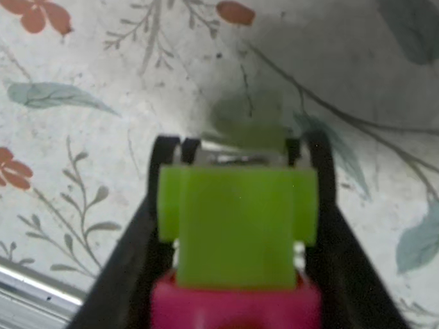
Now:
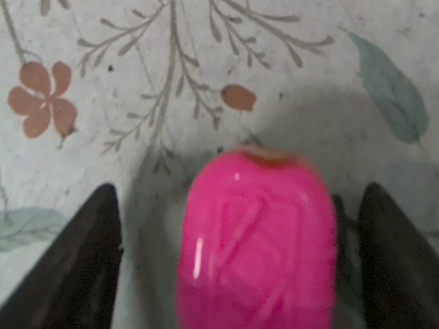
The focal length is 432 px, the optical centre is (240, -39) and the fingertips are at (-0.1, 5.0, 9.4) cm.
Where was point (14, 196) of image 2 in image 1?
[34, 74]
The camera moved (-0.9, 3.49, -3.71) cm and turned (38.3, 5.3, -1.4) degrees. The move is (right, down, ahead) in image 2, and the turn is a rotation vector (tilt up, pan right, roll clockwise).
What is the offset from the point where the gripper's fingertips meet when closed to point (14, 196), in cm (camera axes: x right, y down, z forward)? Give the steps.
In image 1: (34, 74)
Lens distortion: small
Corrected for the turn = (34, 74) rotated by (-38.3, -5.3, 1.4) degrees = (-181, 554)
Parallax in y = 554 − 196 = 358 px
Pixels from centre = 554 − (-39) = 593 px
Depth = (focal length × move down − pixels from centre × move ahead) / parallax = (432 × 3.49 − 593 × (-3.71)) / 358 = (1507.68 − (-2200.03)) / 358 = 3707.71 / 358 = 10.4 cm
Right of the camera ≈ -5.4 cm
Down from the camera ≈ 5.3 cm
From the fingertips = (right, down, depth) − fingertips = (-5.4, 5.3, 10.4) − (-0.1, 5.0, 9.4) = (-5.3, 0.3, 1.0) cm
Is that point where the fingertips would close? no
